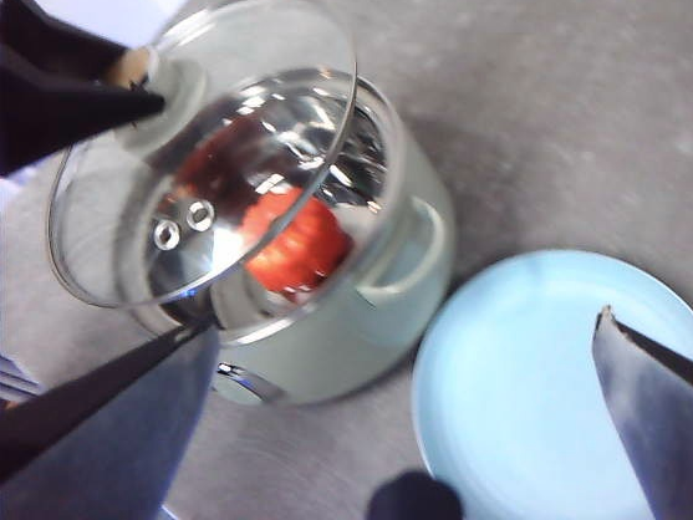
<question>How far in front of the tool tip does the plate at (514, 427) sit along the approach axis, ignoring sideways offset?</question>
<answer>The plate at (514, 427) is 7.4 inches ahead.</answer>
<question>Work out how much the end effector should move sideways and vertically to point at the plate at (514, 427).</question>
<answer>Shift it 2.9 inches to the right and 7.7 inches down.</answer>
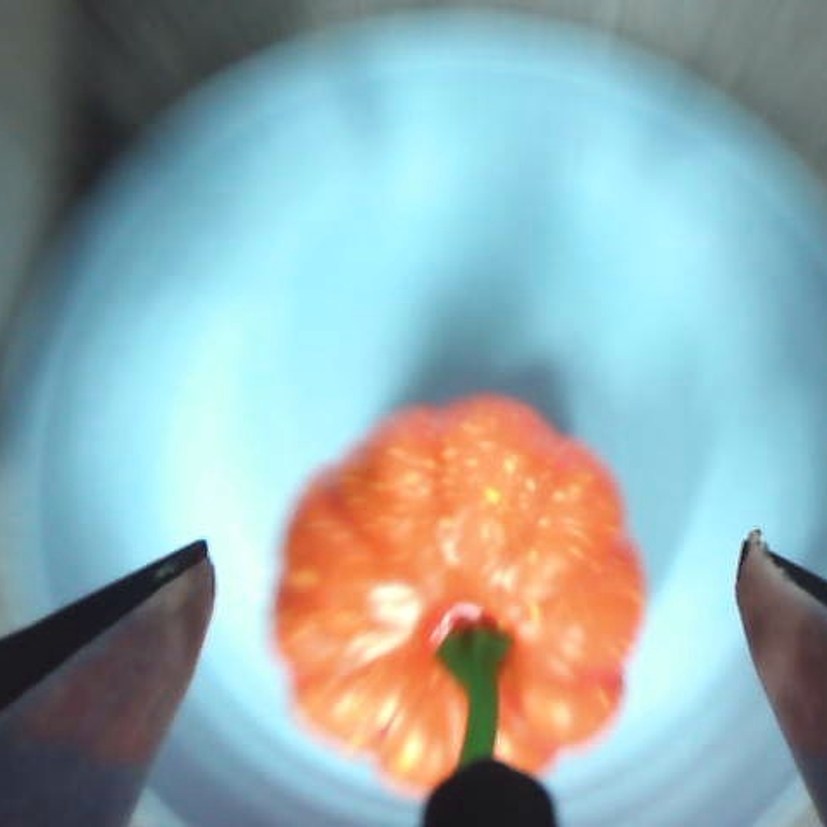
<question>How far in front of the tool tip does the orange pumpkin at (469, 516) sit along the approach axis, ignoring sideways offset?</question>
<answer>The orange pumpkin is 0.4 inches ahead.</answer>
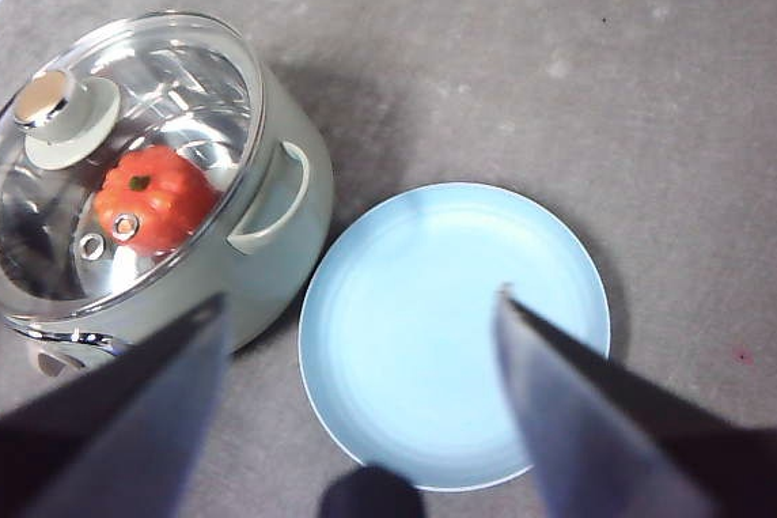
<question>How far in front of the tool tip does the plate at (395, 341) sit along the approach axis, ignoring sideways offset?</question>
<answer>The plate at (395, 341) is 9.2 inches ahead.</answer>
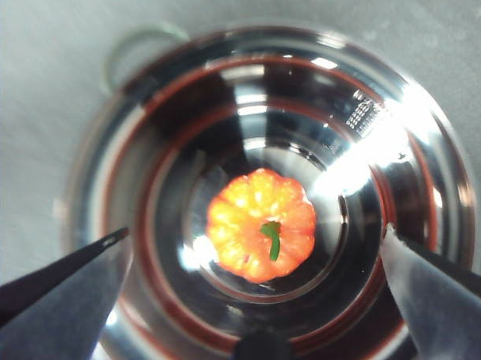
<question>How far in front of the tool tip does the orange pumpkin sit along the approach axis, ignoring sideways offset?</question>
<answer>The orange pumpkin is 3.4 inches ahead.</answer>
